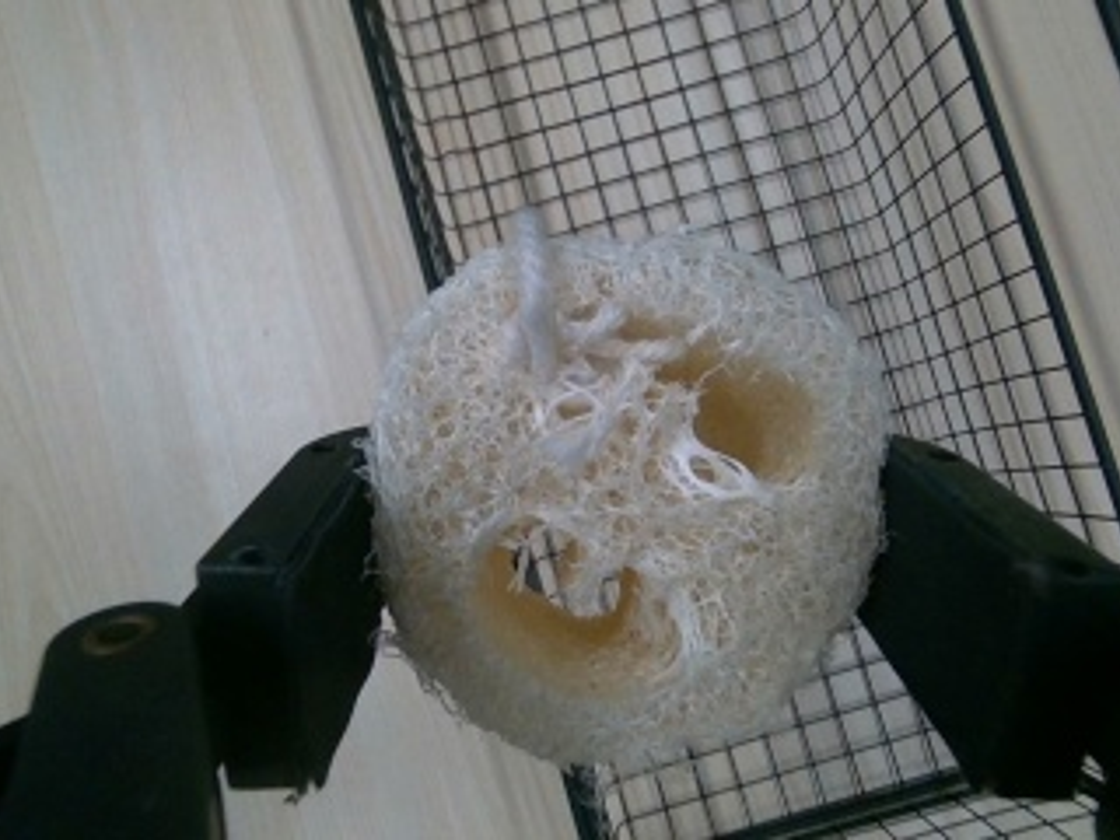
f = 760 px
Test: the loofah sponge @ [624, 449] width greater than 9cm? (yes/no)
No
